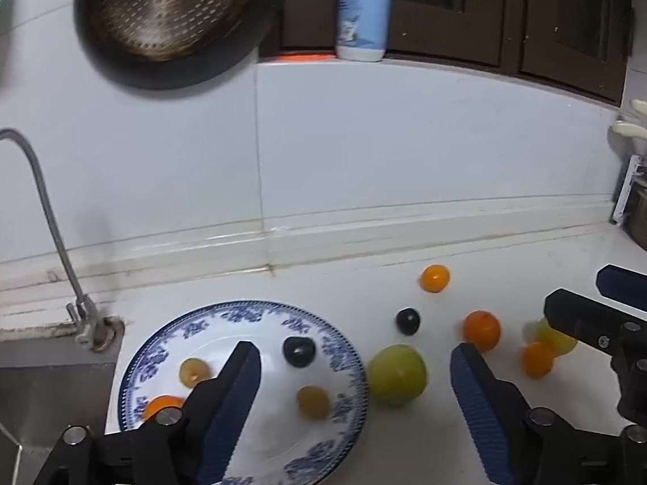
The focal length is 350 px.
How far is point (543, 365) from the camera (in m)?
0.286
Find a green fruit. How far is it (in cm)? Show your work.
Position in the image: (395, 373)
Opposite edges: (367, 380), (426, 368)
Size in the image = sqrt((426 - 367)^2 + (380 - 368)^2) = 60 px
True size: about 4.6 cm
Depth = focal length * true size / size in the image = 350 * 4.6 / 60 = 26.8 cm
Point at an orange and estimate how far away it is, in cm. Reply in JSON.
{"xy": [481, 329], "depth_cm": 31.2}
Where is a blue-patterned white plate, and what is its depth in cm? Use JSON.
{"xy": [284, 453], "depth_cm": 22.7}
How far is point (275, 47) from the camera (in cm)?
36.3
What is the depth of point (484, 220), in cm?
50.7
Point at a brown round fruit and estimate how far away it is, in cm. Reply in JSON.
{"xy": [193, 370], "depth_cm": 26.3}
